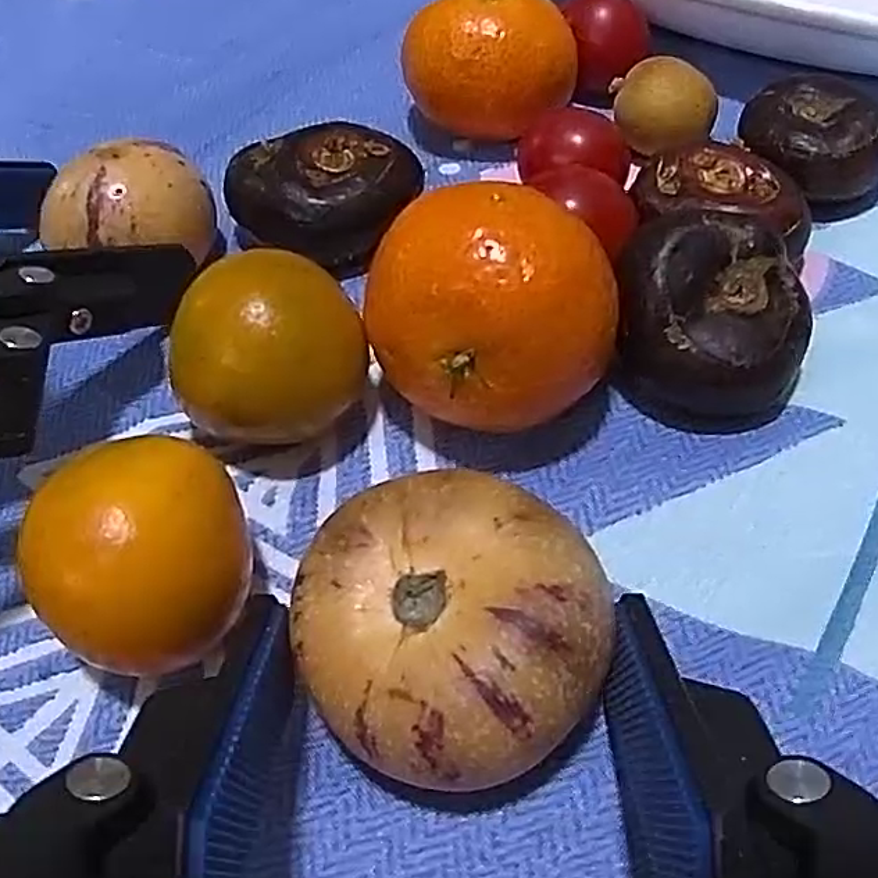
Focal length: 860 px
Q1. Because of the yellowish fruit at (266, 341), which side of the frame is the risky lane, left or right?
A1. Left.

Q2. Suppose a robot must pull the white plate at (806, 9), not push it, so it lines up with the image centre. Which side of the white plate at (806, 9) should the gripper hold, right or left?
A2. Left.

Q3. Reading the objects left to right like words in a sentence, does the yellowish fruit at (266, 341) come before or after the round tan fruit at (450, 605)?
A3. Before.

